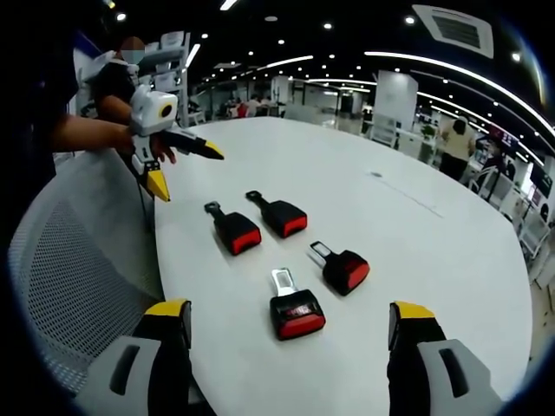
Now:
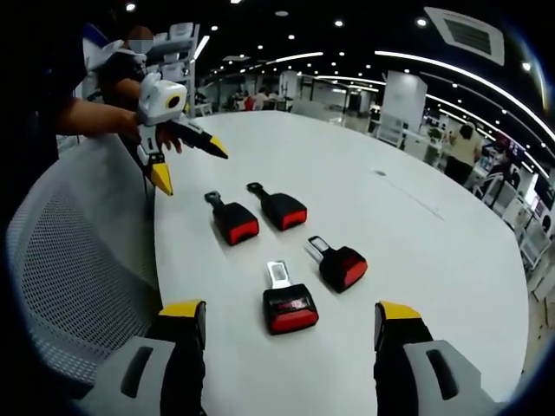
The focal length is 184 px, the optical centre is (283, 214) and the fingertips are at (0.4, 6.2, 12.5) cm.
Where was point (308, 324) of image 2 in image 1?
[315, 328]
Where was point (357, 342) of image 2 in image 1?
[364, 344]
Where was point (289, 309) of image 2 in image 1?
[297, 314]
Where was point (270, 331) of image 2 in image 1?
[279, 337]
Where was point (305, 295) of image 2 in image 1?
[311, 301]
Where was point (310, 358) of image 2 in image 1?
[320, 361]
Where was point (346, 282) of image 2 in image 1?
[349, 285]
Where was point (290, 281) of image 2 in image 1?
[295, 287]
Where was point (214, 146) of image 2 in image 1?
[209, 148]
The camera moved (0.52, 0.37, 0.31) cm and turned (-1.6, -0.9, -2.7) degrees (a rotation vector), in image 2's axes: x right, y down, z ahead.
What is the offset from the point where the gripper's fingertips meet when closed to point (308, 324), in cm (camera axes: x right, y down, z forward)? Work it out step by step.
In image 1: (315, 328)
Lens distortion: too large to triangulate
Depth by eye ≈ 16.1 cm
Right of the camera ≈ 2.5 cm
Down from the camera ≈ 11.1 cm
Offset = (right, down, depth) - fingertips = (2.5, 11.1, 16.1) - (0.4, 6.2, 12.5) = (2.1, 4.9, 3.6) cm
Would closing now pinch that exact spot? no
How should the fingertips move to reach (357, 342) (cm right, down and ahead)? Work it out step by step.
In image 1: (364, 344)
Lens distortion: too large to triangulate
Depth by eye ≈ 15.3 cm
Right of the camera ≈ 8.1 cm
Down from the camera ≈ 14.0 cm
Offset = (right, down, depth) - fingertips = (8.1, 14.0, 15.3) - (0.4, 6.2, 12.5) = (7.7, 7.8, 2.8) cm
Would closing now pinch that exact spot? no
